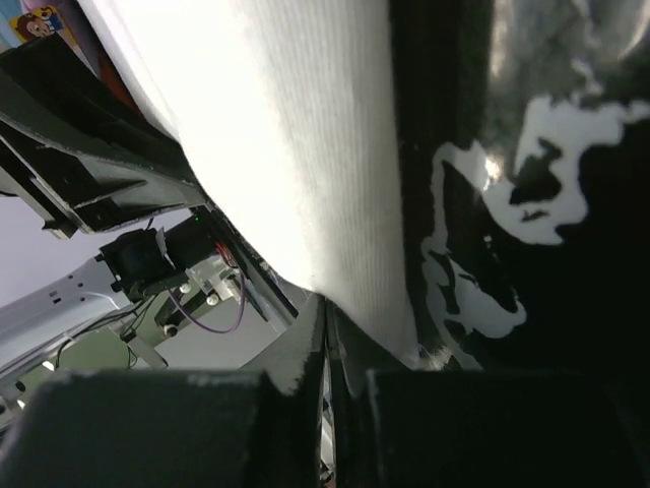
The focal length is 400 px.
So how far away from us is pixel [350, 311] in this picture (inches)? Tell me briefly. Its depth is about 4.5 in.
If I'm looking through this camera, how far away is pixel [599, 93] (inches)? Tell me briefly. Pixel [599, 93] sits about 1.4 in away.
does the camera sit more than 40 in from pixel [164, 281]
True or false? False.
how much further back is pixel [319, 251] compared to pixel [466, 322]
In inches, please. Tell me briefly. Close to 1.1 in.
